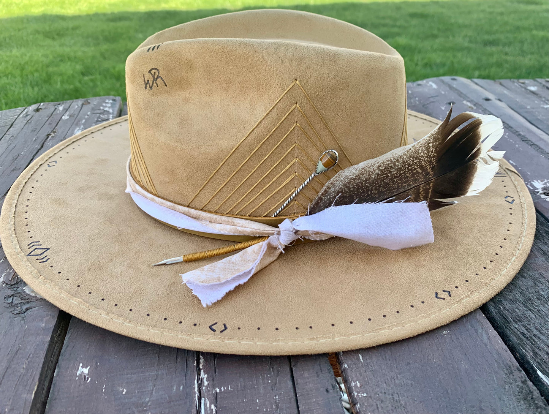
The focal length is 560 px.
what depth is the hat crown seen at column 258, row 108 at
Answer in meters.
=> About 0.388 m
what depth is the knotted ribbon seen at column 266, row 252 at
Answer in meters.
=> About 0.409 m
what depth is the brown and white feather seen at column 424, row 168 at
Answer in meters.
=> About 0.400 m
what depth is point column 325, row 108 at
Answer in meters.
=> About 0.391 m
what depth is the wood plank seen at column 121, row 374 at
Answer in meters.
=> About 0.354 m
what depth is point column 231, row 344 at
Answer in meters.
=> About 0.354 m
